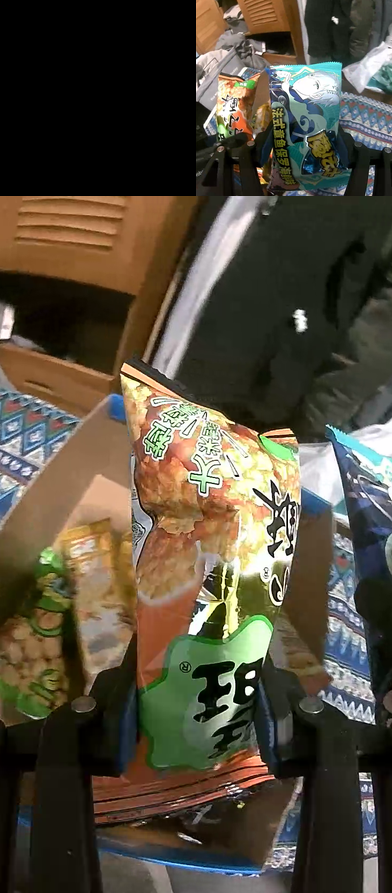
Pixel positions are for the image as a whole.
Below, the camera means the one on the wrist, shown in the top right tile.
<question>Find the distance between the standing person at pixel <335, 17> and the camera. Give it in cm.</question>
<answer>35 cm</answer>
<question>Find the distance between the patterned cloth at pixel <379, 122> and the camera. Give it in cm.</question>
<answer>25 cm</answer>
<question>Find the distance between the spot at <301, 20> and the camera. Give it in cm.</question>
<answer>46 cm</answer>
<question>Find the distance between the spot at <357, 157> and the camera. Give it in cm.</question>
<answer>6 cm</answer>
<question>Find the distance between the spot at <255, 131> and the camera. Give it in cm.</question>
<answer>26 cm</answer>
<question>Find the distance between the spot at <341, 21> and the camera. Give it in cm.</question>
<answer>35 cm</answer>
